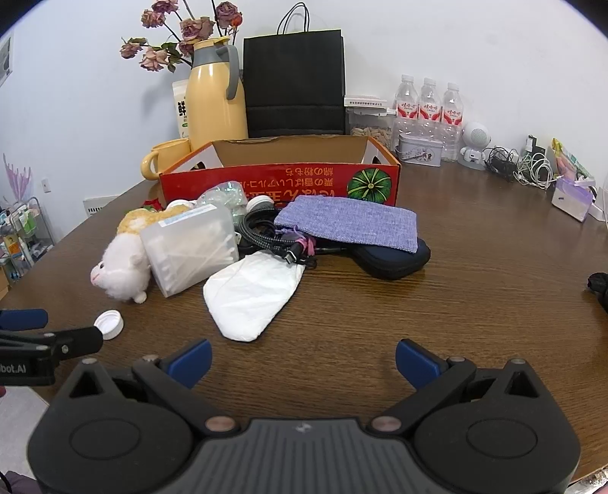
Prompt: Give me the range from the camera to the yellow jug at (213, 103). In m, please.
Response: Roughly 0.497 m

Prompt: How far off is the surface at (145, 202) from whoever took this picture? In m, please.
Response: Roughly 0.333 m

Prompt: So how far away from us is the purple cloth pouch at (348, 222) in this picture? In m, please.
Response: Roughly 0.282 m

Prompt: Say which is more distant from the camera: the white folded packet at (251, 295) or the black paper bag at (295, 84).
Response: The black paper bag

